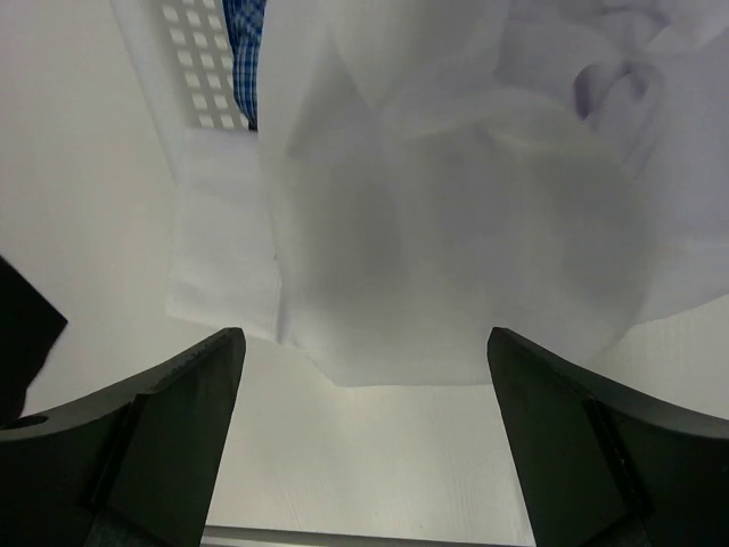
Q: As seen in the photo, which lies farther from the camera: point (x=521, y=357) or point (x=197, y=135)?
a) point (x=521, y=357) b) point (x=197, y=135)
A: b)
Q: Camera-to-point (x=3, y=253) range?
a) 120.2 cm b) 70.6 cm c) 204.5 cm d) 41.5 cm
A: d)
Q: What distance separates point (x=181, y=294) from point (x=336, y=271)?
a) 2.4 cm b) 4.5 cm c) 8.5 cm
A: c)
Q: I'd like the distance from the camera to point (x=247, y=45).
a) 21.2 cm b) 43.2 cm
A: a)
